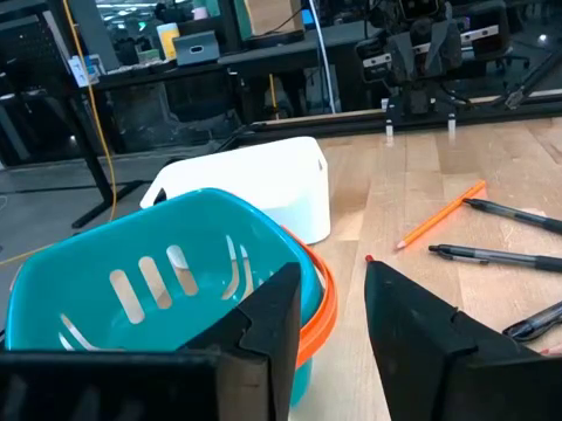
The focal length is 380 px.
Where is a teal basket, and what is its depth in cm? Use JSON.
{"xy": [135, 284], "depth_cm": 35.1}
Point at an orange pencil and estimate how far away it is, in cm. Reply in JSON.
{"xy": [429, 223], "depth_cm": 40.3}
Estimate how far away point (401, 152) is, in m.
0.605
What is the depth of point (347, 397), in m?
0.246
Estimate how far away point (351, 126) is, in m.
0.730
